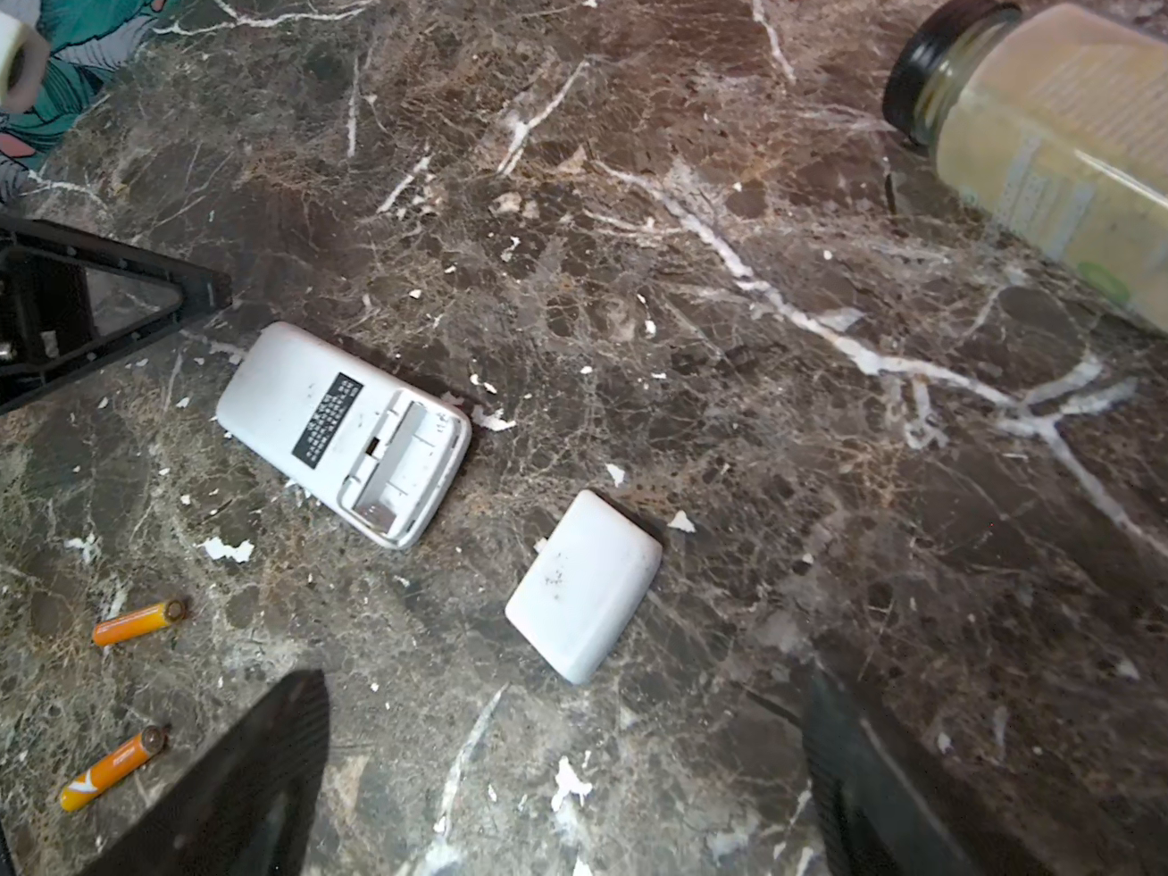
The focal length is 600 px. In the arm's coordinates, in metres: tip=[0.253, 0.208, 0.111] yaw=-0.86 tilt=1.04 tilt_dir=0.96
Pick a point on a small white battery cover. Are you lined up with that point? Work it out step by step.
Small white battery cover: at (576, 598)
Spot straight below the gripper: (684, 714)
Offset right in the image: about -0.030 m
Offset up in the image: about 0.031 m
Image right, in the arm's axes = (cos(yaw), sin(yaw)) = (cos(-0.86), sin(-0.86)) = (0.652, -0.758)
Image up, in the arm's axes = (-sin(yaw), cos(yaw)) = (0.758, 0.652)
Move = offset right * image right + offset up * image up = -0.030 * (0.652, -0.758) + 0.031 * (0.758, 0.652) = (0.004, 0.043) m
Goal = tip + move = (0.253, 0.208) + (0.004, 0.043) = (0.257, 0.251) m
Distance to move = sqrt(0.004^2 + 0.043^2) = 0.043 m
Lined up (within 0.02 m)? 0.043 >= 0.02, so no
